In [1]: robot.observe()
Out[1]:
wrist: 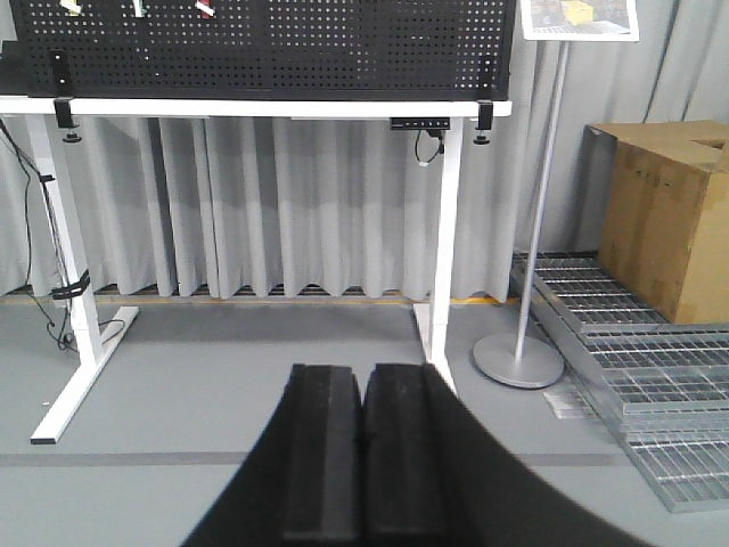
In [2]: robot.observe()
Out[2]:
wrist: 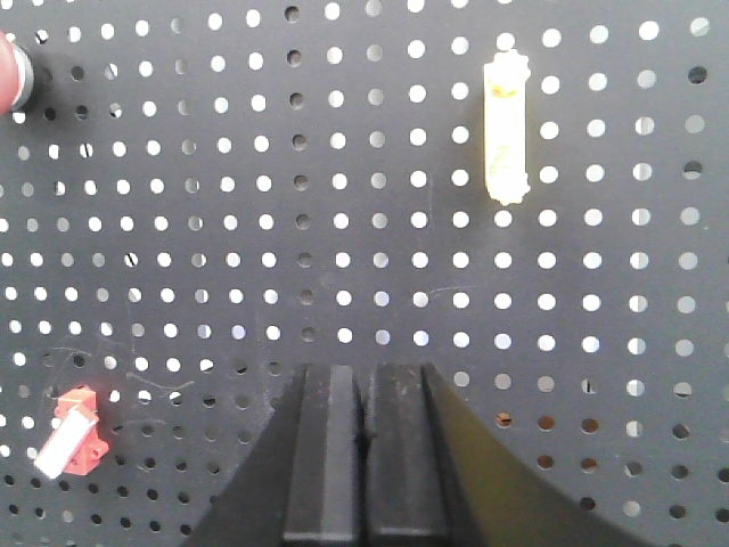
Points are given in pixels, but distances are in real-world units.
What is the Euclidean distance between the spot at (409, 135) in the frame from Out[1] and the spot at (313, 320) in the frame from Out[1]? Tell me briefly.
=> Just about 0.74 m.
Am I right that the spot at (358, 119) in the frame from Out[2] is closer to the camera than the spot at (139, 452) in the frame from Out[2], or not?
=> Yes
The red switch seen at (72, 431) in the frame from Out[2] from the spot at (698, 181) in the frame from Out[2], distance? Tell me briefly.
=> Roughly 0.27 m.
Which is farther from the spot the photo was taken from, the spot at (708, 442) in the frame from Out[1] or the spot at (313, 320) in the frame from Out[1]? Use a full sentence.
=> The spot at (313, 320) in the frame from Out[1] lies farther out.
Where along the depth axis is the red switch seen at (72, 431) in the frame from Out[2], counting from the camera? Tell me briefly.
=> Depth: 0.25 m.
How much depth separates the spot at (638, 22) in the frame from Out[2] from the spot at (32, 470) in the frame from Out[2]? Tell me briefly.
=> 0.09 m behind.
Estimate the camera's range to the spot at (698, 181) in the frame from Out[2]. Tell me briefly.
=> About 0.19 m.
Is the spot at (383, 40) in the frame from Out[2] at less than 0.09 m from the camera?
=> No
